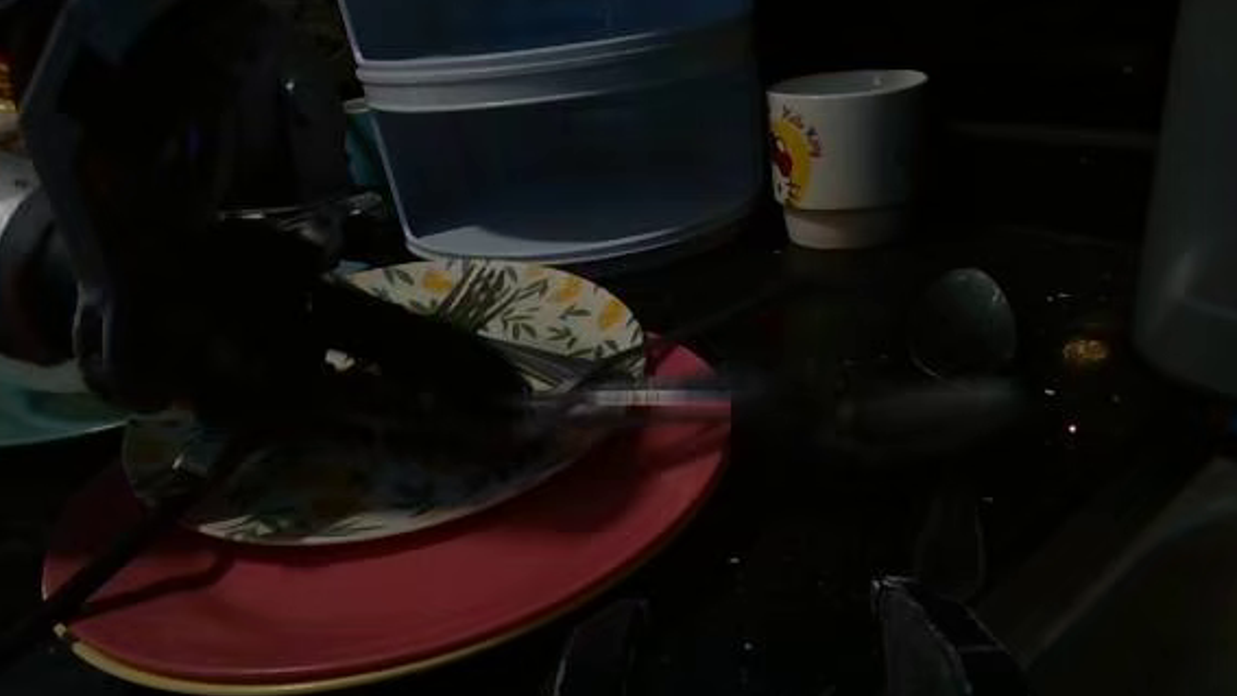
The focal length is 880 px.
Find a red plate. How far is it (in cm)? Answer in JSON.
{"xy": [203, 612], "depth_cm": 23.5}
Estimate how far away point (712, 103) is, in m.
0.49
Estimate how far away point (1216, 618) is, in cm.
28.6
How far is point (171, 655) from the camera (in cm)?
21.4
